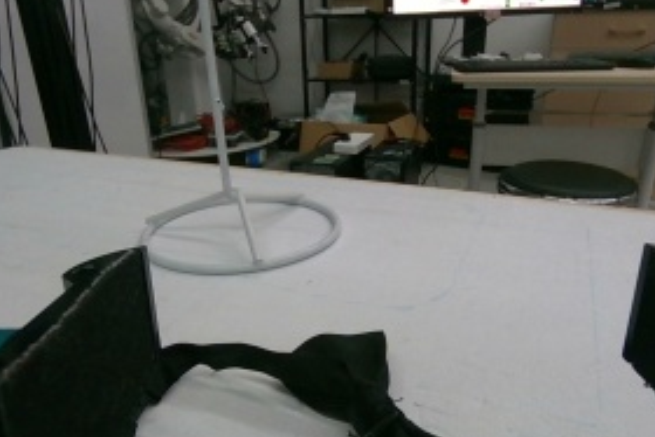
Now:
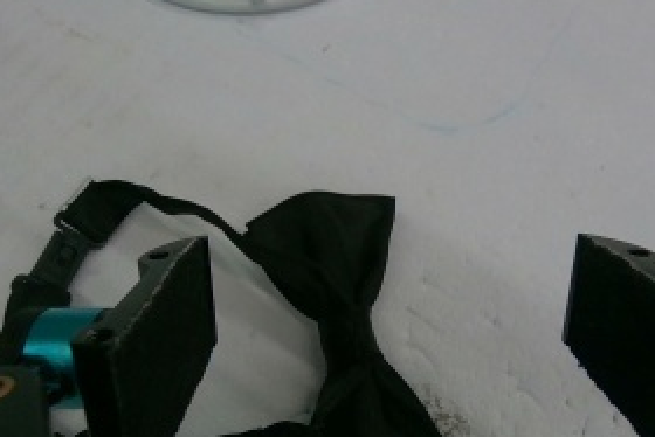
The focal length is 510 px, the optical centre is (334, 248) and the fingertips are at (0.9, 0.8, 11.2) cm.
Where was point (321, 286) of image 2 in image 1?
[344, 374]
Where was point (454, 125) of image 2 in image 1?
[411, 304]
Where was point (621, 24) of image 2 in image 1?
[500, 247]
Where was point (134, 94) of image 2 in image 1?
[174, 318]
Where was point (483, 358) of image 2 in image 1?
[484, 424]
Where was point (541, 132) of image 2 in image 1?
[472, 299]
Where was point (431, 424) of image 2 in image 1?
out of view
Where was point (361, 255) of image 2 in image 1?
[368, 356]
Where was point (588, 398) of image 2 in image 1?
[577, 433]
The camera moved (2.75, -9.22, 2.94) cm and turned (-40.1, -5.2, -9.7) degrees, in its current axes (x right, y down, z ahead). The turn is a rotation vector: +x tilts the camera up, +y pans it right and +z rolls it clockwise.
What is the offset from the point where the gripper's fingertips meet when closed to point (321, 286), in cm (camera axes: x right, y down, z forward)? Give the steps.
Same point in image 1: (344, 374)
Lens distortion: small
Corrected for the turn = (344, 374) rotated by (40.1, 5.2, 9.7) degrees = (405, 3)
Disparity in y = 3 - 286 = -283 px
Pixels from centre = 3 - 248 = -245 px
Depth = (focal length * move down - pixels from centre * move ahead) / disparity = (510 * (-9.22) - (-245) * 2.94) / (-283) = (-4702.2 - (-720.3)) / (-283) = -3981.9 / (-283) = 14.1 cm
Right of the camera = (x - centre x) * depth / focal length = (321 - 334) * 14.1 / 510 = -0.4 cm
Down from the camera = (y - centre y) * depth / focal length = (286 - 248) * 14.1 / 510 = 1.1 cm
From the fingertips = (right, down, depth) - fingertips = (-0.4, 1.1, 14.1) - (0.9, 0.8, 11.2) = (-1.3, 0.3, 2.9) cm
Between the fingers? no
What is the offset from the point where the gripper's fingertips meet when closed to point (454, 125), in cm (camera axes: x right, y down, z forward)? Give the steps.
Same point in image 1: (411, 304)
Lens distortion: small
Corrected for the turn = (411, 304) rotated by (40.1, 5.2, 9.7) degrees = (503, -73)
Disparity in y = -73 - 125 = -198 px
Pixels from centre = -73 - 248 = -321 px
Depth = (focal length * move down - pixels from centre * move ahead) / disparity = (510 * (-9.22) - (-321) * 2.94) / (-198) = (-4702.2 - (-943.74)) / (-198) = -3758.46 / (-198) = 19.0 cm
Right of the camera = (x - centre x) * depth / focal length = (454 - 334) * 19.0 / 510 = 4.5 cm
Down from the camera = (y - centre y) * depth / focal length = (125 - 248) * 19.0 / 510 = -4.6 cm
From the fingertips = (right, down, depth) - fingertips = (4.5, -4.6, 19.0) - (0.9, 0.8, 11.2) = (3.6, -5.4, 7.8) cm
Between the fingers? no
